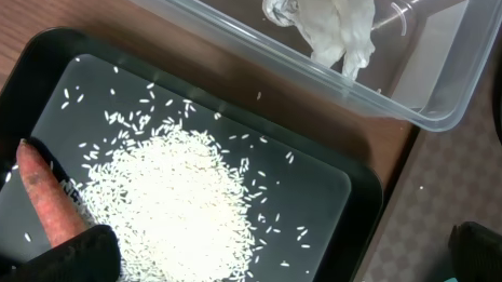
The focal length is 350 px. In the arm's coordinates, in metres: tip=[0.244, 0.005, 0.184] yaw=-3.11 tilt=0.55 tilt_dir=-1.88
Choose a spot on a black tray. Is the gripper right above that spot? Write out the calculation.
Black tray: pixel (326, 197)
Going straight down, the gripper lands at: (233, 172)
Offset right in the image ≈ 0.078 m
Offset up in the image ≈ -0.021 m
Image right, in the arm's axes = (cos(yaw), sin(yaw)) = (cos(-3.11), sin(-3.11)) = (-1.000, -0.032)
Image up, in the arm's axes = (-sin(yaw), cos(yaw)) = (0.032, -1.000)
Move = offset right × image right + offset up × image up = 0.078 × (-1.000, -0.032) + (-0.021) × (0.032, -1.000) = (-0.079, 0.019) m
Goal = tip + move = (0.244, 0.005) + (-0.079, 0.019) = (0.165, 0.024) m
Distance to move = √((-0.079)² + 0.019²) = 0.081 m
Lined up (within 0.02 m)? 0.081 ≥ 0.02, so no
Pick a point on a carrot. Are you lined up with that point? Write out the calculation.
Carrot: pixel (59, 218)
Going straight down, the gripper lands at: (233, 172)
Offset right in the image ≈ -0.121 m
Offset up in the image ≈ -0.028 m
Image right, in the arm's axes = (cos(yaw), sin(yaw)) = (cos(-3.11), sin(-3.11)) = (-1.000, -0.032)
Image up, in the arm's axes = (-sin(yaw), cos(yaw)) = (0.032, -1.000)
Move = offset right × image right + offset up × image up = -0.121 × (-1.000, -0.032) + (-0.028) × (0.032, -1.000) = (0.120, 0.032) m
Goal = tip + move = (0.244, 0.005) + (0.120, 0.032) = (0.364, 0.037) m
Distance to move = √(0.120² + 0.032²) = 0.124 m
Lined up (within 0.02 m)? 0.124 ≥ 0.02, so no
